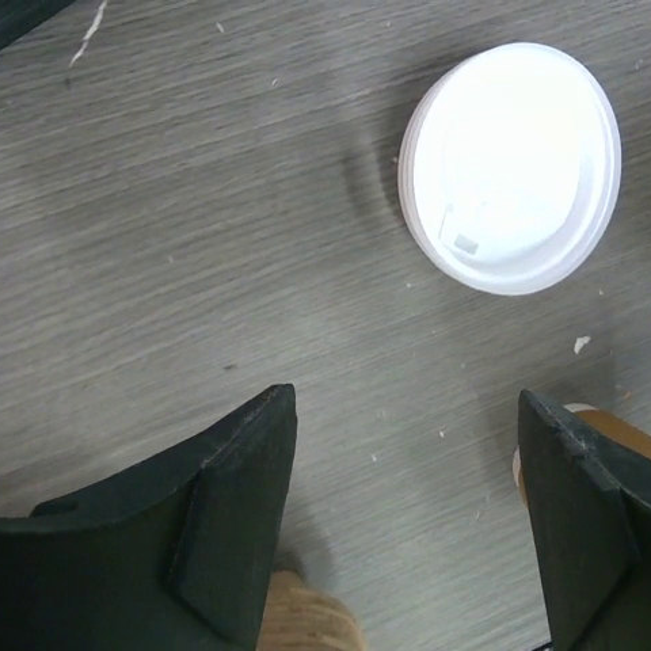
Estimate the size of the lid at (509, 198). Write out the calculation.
Real size ≈ 9.2 cm
Opposite edges: (509, 45), (509, 293)
Apparent size = 293 − 45 = 248 px
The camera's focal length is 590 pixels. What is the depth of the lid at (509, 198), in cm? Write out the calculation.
Distance from the camera = focal length × real size ÷ apparent size = 590 × 9.2 ÷ 248 = 21.9 cm
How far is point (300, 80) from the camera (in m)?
0.22
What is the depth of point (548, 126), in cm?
22.5
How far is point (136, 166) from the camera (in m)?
0.21
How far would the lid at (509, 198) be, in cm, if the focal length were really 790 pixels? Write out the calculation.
Distance from the camera = focal length × real size ÷ apparent size = 790 × 9.2 ÷ 248 = 29.3 cm
